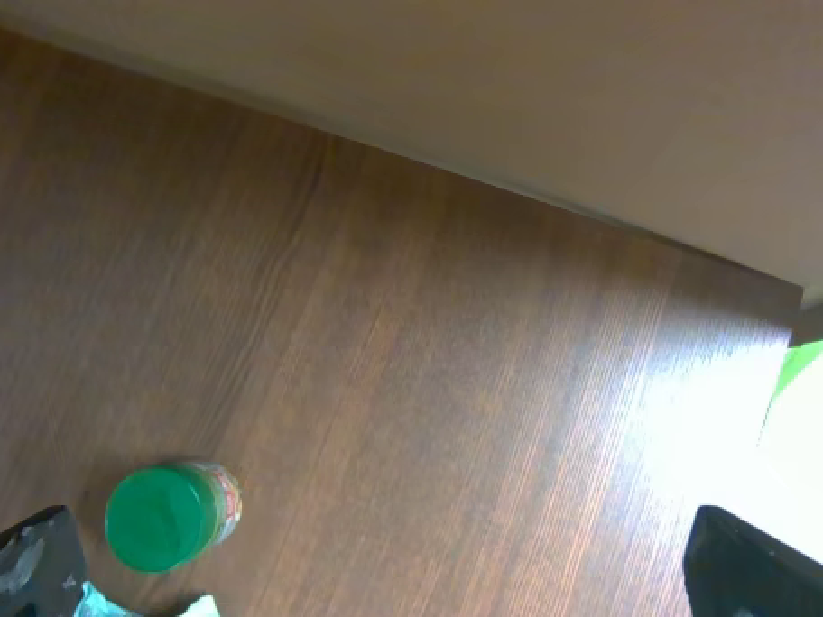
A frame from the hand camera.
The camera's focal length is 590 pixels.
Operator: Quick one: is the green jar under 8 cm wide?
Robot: yes
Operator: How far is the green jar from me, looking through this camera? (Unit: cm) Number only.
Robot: 37.3
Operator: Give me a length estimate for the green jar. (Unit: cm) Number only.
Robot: 9.3
